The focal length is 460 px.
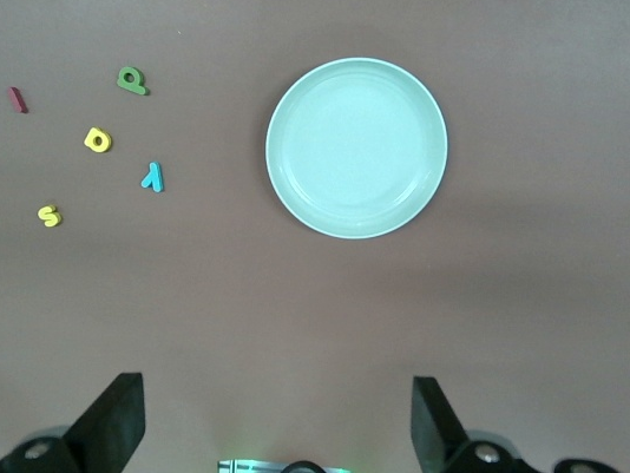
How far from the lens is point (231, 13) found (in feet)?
1.557

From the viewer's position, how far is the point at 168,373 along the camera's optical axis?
63.0 cm

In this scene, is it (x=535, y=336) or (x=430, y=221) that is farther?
(x=535, y=336)

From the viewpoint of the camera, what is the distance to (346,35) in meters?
0.481

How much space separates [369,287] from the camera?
58.0cm

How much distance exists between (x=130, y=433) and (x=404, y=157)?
436mm

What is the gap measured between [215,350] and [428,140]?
0.384m

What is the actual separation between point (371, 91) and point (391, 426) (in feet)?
1.503

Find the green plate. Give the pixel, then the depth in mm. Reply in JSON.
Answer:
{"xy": [356, 148], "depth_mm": 517}

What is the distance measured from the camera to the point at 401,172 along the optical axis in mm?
524

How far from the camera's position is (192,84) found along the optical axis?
0.500 metres

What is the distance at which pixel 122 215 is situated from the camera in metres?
0.553

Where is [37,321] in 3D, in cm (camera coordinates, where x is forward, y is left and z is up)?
(60.5, 37.0, -11.3)

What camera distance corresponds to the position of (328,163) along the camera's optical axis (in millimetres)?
523

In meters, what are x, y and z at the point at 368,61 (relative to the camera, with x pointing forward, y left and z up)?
(0.468, -0.056, 0.182)

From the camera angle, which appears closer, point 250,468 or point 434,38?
point 434,38

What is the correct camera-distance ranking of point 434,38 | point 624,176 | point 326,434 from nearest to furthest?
point 434,38 → point 624,176 → point 326,434

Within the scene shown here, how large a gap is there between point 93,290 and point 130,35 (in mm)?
318
